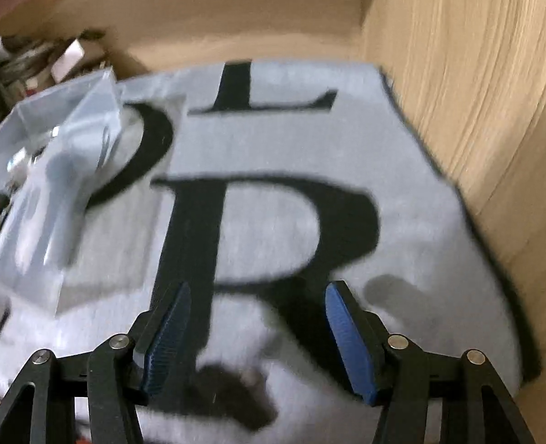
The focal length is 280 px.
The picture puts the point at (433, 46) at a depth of 0.190 meters.
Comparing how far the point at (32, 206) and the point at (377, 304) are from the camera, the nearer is the point at (377, 304).
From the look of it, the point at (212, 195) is 0.219 meters from the camera.
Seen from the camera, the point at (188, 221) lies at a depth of 0.204 meters.
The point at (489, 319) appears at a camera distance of 0.135 meters.
